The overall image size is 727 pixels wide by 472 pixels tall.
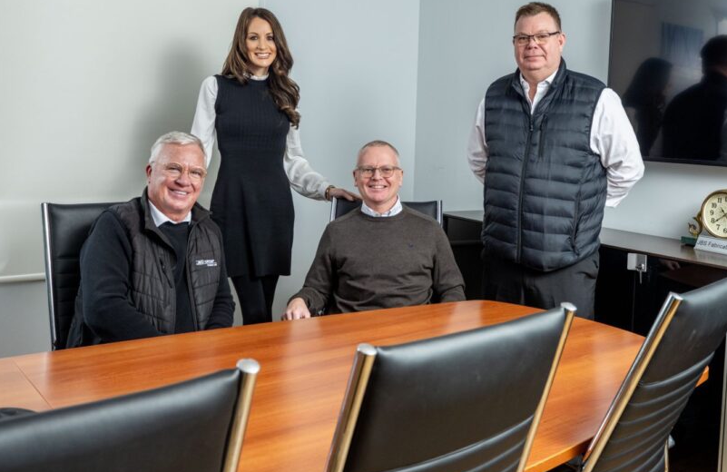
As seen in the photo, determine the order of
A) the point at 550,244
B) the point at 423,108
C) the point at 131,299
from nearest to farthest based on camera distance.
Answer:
the point at 131,299 → the point at 550,244 → the point at 423,108

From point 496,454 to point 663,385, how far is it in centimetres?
43

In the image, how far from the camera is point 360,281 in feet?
8.17

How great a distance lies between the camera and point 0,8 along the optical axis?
10.6 feet

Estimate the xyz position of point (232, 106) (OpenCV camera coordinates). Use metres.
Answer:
(-0.55, -0.54, 3.04)

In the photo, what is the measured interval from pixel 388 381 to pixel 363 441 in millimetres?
84

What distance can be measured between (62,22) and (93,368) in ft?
8.06

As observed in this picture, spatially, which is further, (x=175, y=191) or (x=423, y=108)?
(x=423, y=108)

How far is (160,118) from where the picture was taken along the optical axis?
3756mm

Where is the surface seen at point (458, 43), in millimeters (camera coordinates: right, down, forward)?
(575, -1164, 4370)

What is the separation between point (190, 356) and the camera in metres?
1.62

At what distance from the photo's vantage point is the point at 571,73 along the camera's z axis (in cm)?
273

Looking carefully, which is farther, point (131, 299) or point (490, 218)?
point (490, 218)

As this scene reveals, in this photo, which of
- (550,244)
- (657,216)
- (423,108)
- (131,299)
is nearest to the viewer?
(131,299)

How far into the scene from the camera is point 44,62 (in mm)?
3380

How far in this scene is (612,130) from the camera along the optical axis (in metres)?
2.65

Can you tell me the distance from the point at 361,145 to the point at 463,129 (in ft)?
2.17

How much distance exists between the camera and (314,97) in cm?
435

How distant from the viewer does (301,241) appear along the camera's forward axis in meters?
4.41

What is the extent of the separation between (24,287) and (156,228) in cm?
178

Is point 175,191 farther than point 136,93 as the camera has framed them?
No

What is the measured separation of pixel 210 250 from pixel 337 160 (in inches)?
93.8

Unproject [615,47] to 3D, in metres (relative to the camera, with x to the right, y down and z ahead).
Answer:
(1.15, -0.86, 3.31)
